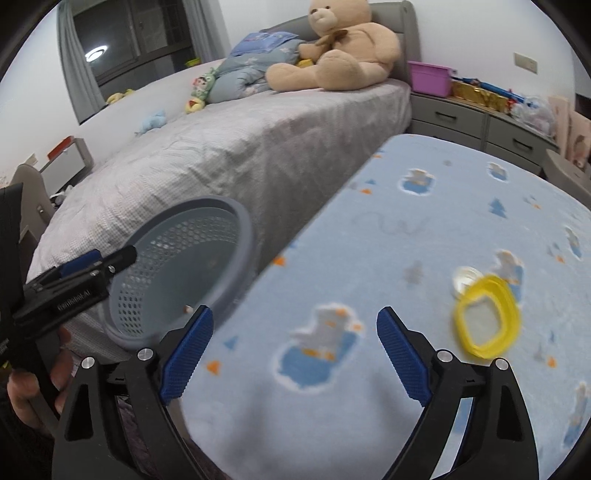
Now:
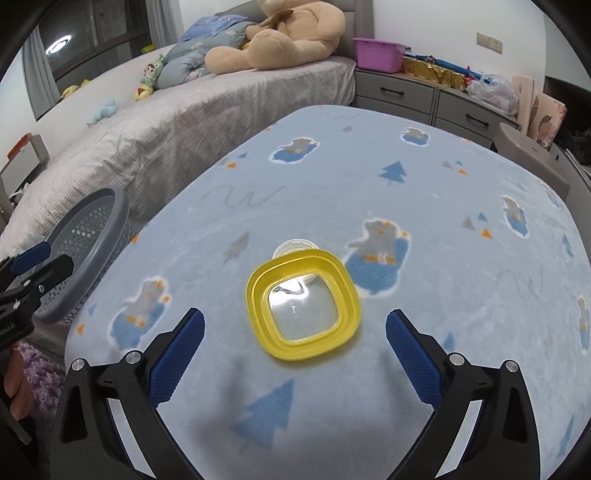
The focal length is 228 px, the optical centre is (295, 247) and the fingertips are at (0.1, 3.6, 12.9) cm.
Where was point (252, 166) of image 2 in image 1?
[389, 195]
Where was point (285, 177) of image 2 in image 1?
[424, 208]
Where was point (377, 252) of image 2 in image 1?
[508, 276]
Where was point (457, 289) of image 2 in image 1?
[552, 302]
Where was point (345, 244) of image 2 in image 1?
[489, 270]
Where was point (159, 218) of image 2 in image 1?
[306, 239]
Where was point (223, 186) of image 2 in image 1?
[370, 212]
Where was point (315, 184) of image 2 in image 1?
[451, 217]
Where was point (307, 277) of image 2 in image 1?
[479, 298]
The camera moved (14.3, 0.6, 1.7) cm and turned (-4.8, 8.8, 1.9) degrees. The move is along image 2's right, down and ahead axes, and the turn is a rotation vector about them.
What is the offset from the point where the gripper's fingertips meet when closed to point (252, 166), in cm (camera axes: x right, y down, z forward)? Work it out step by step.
Same point in image 1: (389, 195)
Lens distortion: too large to triangulate
Depth: about 29.6 cm
Right of the camera: about -6.0 cm
Down from the camera: about -11.1 cm
Offset = (right, down, depth) - fingertips = (-6.0, -11.1, 29.6) - (0.1, 3.6, 12.9) = (-6.1, -14.7, 16.7) cm
Between the fingers? no
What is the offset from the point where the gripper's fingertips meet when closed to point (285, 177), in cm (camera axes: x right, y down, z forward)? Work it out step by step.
Same point in image 1: (424, 208)
Lens distortion: too large to triangulate
Depth: about 27.1 cm
Right of the camera: about -1.3 cm
Down from the camera: about -8.6 cm
Offset = (right, down, depth) - fingertips = (-1.3, -8.6, 27.1) - (0.1, 3.6, 12.9) = (-1.4, -12.2, 14.2) cm
Between the fingers? no
